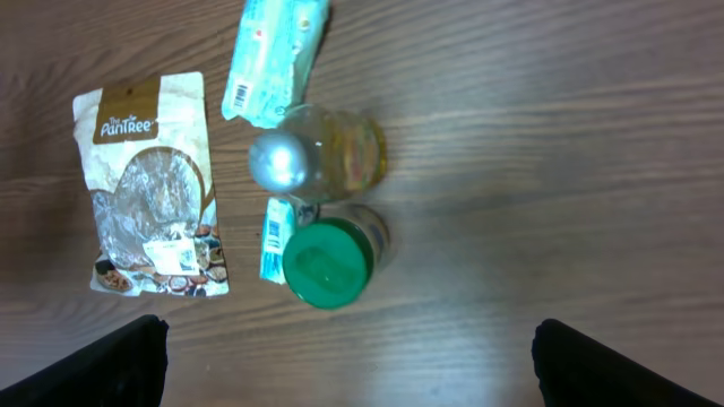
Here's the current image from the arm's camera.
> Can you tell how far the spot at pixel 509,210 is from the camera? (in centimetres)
The depth is 30.6 centimetres.
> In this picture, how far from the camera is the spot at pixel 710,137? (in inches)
10.3 inches.
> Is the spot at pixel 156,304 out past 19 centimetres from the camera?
Yes.
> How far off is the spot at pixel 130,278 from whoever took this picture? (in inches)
15.4 inches from the camera.
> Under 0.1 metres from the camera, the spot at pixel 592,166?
No.
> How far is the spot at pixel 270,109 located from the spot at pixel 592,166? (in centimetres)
roughly 26.8 centimetres
